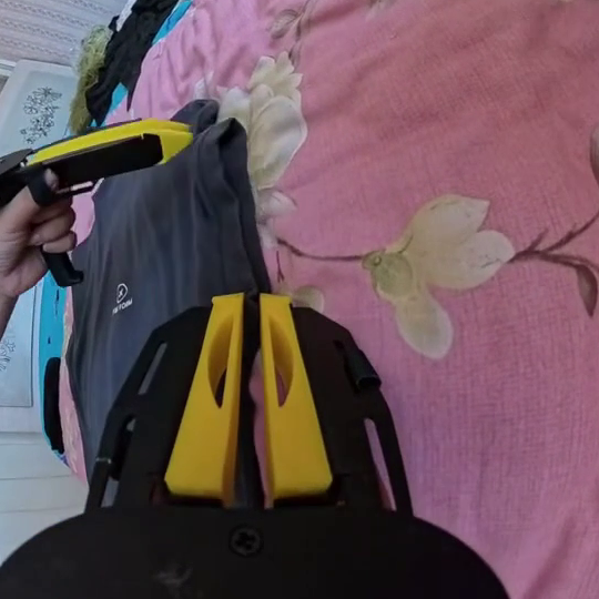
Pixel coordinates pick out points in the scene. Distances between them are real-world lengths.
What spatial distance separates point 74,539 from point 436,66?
0.196m

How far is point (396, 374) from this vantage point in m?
0.113

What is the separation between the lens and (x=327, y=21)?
15.4 cm

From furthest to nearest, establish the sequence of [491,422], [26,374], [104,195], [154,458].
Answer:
[26,374]
[104,195]
[491,422]
[154,458]

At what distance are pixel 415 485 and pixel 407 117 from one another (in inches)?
5.86

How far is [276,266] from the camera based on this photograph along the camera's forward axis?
0.557 ft

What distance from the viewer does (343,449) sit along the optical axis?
0.222 feet

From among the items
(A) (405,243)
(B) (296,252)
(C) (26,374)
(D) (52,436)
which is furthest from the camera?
(C) (26,374)

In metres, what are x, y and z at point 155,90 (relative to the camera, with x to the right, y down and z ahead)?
(-0.180, -0.280, 0.328)

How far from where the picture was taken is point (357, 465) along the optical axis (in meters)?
0.064

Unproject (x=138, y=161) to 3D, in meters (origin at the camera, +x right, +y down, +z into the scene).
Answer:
(-0.102, -0.090, 0.171)

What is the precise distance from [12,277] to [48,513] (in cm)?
156.8

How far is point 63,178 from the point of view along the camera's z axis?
0.152 m

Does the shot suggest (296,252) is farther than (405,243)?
Yes

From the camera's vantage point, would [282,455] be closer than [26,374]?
Yes

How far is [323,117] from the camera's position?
6.10 inches

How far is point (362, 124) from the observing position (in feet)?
0.452

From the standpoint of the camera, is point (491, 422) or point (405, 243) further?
point (405, 243)

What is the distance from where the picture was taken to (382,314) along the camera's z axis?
0.120 metres

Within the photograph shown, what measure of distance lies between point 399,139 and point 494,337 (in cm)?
8.9

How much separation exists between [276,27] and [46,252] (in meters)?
0.253

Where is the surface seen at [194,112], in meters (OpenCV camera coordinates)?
(-0.091, -0.172, 0.244)

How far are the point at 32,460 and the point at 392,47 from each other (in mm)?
1682
